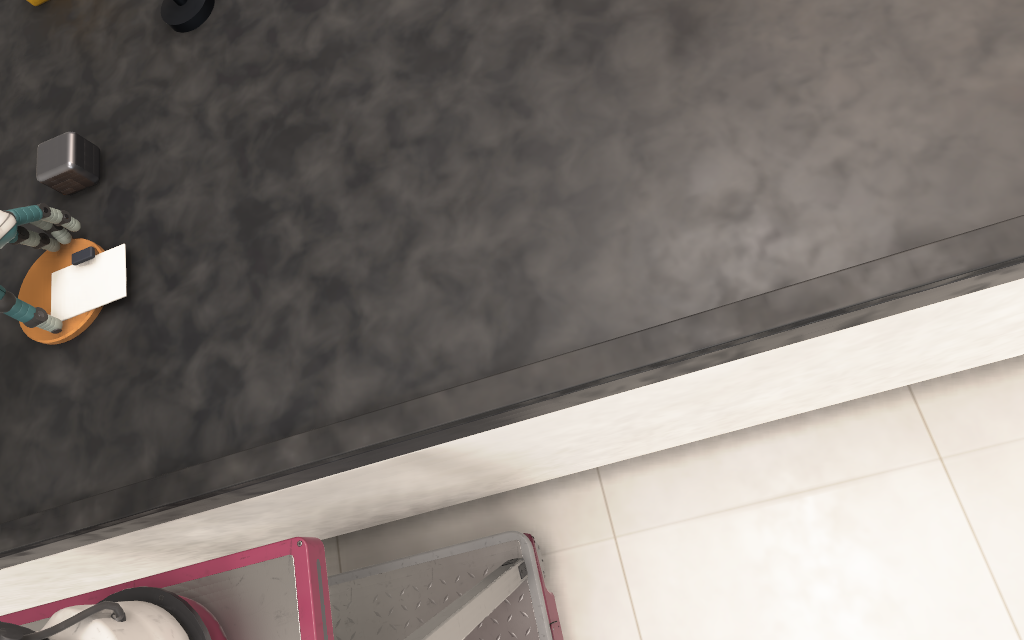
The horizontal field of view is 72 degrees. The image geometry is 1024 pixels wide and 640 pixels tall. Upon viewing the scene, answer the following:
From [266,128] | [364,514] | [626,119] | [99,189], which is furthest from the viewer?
[364,514]

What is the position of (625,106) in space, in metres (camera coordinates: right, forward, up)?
(0.105, 0.647, 0.197)

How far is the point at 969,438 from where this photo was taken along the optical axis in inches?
48.90

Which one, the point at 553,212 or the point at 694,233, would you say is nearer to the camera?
the point at 694,233

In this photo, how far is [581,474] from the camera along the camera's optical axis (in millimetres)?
1424

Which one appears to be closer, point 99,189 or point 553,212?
point 553,212

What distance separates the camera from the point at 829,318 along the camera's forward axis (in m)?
0.539

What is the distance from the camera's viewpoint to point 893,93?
576 mm

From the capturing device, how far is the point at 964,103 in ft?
1.824

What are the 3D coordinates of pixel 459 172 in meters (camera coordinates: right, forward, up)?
(-0.051, 0.679, 0.143)

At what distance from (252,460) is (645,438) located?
73.4 centimetres

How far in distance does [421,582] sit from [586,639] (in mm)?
332

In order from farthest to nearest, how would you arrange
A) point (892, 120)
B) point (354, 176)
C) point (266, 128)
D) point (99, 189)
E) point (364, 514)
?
point (364, 514)
point (99, 189)
point (266, 128)
point (354, 176)
point (892, 120)

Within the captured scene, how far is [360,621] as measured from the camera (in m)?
1.313

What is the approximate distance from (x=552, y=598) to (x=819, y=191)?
0.982m

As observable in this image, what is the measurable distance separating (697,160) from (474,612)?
67.8 cm

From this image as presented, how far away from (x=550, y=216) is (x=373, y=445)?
0.840 feet

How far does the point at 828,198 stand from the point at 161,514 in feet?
2.193

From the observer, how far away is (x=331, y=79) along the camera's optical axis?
76.6 centimetres

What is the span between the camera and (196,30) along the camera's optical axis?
0.857 m

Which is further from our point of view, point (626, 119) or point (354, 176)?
point (354, 176)

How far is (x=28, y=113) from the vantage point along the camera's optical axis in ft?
2.970

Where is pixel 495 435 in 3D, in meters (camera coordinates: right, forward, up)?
(-0.022, 0.936, -0.154)
